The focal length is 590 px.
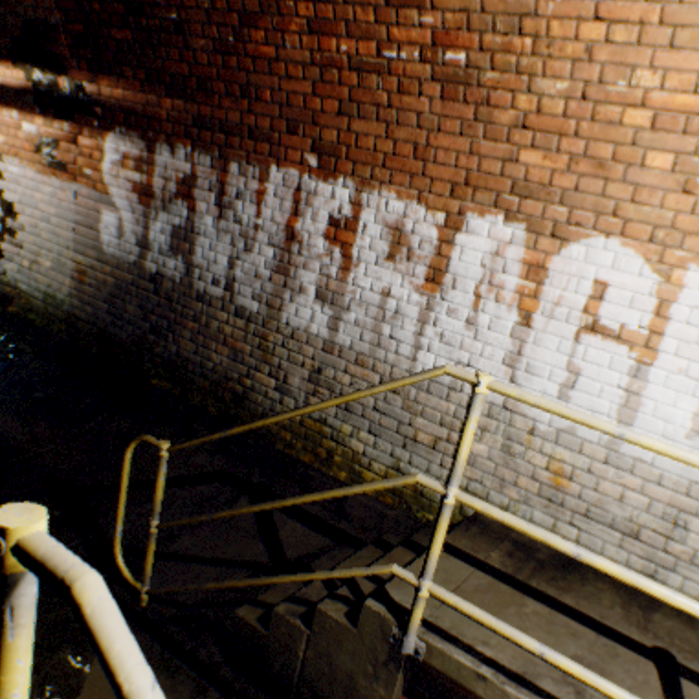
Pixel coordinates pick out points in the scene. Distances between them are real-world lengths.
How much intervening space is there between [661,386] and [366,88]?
262cm

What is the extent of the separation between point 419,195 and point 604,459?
80.7 inches

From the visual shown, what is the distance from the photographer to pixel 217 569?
404 cm

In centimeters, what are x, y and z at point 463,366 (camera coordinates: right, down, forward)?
(77, 12, 386)

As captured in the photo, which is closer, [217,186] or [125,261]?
[217,186]

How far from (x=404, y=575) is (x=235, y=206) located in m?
3.36

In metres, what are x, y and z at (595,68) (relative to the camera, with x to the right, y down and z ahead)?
(1.28, -1.44, 2.99)

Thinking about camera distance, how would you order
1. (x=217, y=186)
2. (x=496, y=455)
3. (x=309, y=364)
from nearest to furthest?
(x=496, y=455), (x=309, y=364), (x=217, y=186)

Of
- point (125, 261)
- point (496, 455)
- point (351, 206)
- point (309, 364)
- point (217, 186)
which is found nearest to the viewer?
point (496, 455)

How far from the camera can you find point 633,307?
10.5ft

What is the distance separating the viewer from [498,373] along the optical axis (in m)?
3.72

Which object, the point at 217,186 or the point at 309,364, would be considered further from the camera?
the point at 217,186

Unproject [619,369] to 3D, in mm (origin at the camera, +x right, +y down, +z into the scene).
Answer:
(1578, 121, 3284)

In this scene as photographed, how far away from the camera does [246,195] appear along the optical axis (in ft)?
15.7

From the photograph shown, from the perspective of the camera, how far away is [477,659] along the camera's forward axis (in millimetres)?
2500

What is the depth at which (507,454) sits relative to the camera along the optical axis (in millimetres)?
3735

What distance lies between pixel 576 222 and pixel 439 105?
3.67 ft

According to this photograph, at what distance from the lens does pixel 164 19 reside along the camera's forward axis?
4746 mm

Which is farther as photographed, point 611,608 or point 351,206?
point 351,206

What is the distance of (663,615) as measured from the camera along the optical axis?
3.08 m

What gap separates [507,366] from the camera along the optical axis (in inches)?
145

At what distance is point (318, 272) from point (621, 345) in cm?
223

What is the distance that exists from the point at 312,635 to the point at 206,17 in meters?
4.21
